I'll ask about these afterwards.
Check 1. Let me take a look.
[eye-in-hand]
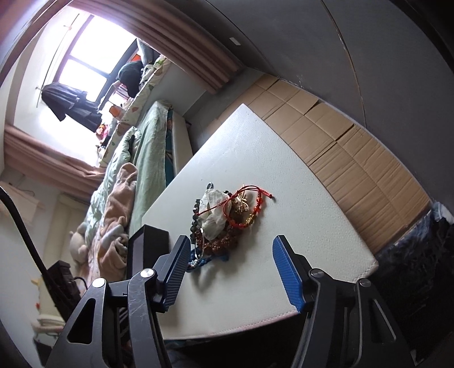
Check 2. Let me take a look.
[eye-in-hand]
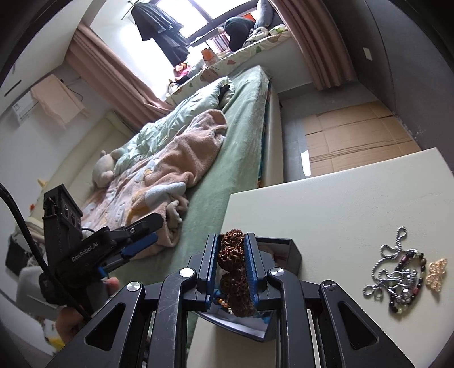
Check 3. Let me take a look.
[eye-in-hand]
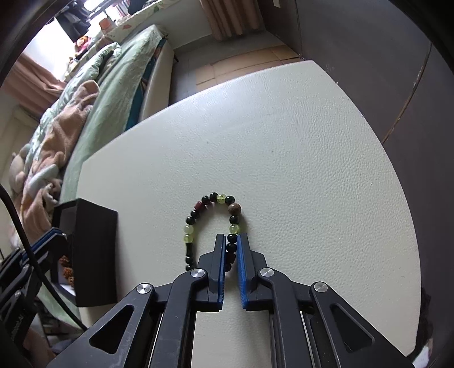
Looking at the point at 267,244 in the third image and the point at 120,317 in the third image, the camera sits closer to the point at 120,317 in the third image.
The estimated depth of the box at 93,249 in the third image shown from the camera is 5.4in.
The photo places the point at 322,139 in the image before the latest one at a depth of 35.8in.
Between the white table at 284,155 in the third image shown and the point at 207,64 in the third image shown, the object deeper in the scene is the point at 207,64 in the third image shown.
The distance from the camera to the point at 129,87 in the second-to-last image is 57.4in.
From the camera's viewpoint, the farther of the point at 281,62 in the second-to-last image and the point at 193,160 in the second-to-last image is the point at 281,62 in the second-to-last image.
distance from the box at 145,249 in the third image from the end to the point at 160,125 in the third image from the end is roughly 40.2in
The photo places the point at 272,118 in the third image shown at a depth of 6.0in.
